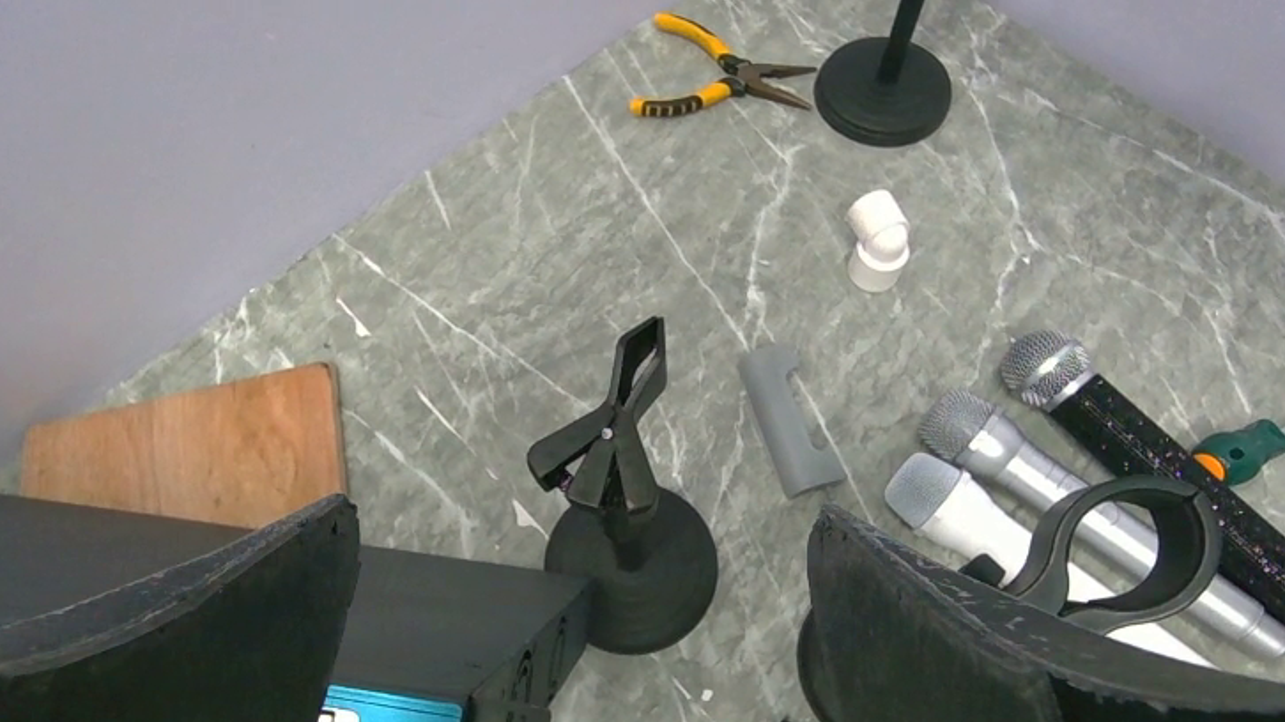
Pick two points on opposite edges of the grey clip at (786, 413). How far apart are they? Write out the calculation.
True size ≈ 10.3 cm
Edge pixels: (761, 348), (816, 486)
Size in the image = √((816 - 761)² + (486 - 348)²) = 149 px
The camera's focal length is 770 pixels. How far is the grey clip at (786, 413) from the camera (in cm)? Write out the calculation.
Depth = focal length · true size / size in the image = 770 · 10.3 / 149 = 53.2 cm
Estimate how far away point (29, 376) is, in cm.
51.7
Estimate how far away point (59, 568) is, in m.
0.278
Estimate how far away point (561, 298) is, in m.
0.575
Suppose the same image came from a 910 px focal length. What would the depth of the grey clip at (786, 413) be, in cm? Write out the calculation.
Depth = focal length · true size / size in the image = 910 · 10.3 / 149 = 62.9 cm
